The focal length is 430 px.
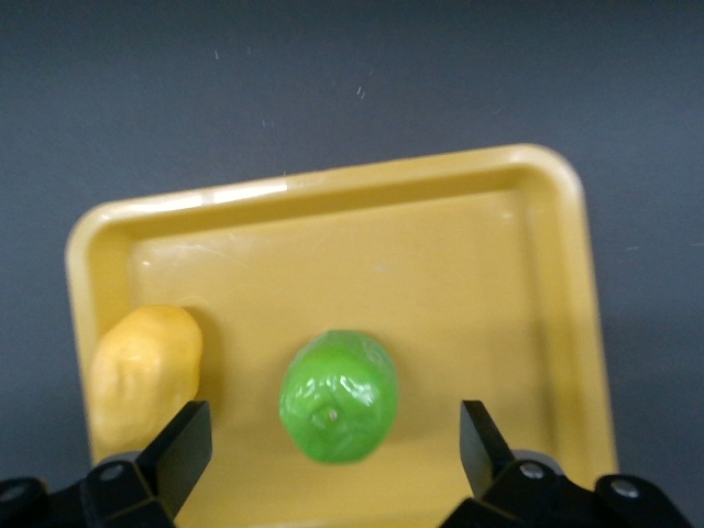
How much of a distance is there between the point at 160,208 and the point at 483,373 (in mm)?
237

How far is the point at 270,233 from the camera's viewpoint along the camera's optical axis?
0.948 feet

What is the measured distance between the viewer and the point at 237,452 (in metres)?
0.292

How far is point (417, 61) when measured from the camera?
286 mm

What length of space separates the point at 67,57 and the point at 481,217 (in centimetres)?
30.5

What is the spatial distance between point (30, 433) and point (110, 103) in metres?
0.238

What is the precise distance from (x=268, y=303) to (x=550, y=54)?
0.832ft

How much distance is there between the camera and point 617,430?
0.288 metres

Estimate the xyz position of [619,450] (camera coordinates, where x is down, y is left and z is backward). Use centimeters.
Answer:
(12.6, -18.1, -28.8)

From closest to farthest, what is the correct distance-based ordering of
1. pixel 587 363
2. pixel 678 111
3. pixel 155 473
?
pixel 155 473 < pixel 587 363 < pixel 678 111

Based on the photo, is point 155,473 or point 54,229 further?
point 54,229

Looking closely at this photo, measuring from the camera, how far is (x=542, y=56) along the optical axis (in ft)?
0.932

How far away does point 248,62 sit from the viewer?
28.9 centimetres

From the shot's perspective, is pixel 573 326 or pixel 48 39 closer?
pixel 573 326

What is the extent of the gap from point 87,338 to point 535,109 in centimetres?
32.7

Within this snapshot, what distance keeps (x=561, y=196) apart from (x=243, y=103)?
21.6 cm

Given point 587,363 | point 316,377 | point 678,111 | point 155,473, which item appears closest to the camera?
point 155,473

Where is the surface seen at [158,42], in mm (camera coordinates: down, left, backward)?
(-154, 135, -290)

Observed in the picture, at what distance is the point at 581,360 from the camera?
0.860ft

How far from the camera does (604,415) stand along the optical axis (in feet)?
0.855

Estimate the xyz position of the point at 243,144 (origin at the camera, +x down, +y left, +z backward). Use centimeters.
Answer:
(-8.3, 7.6, -29.0)

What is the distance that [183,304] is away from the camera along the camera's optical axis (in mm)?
291
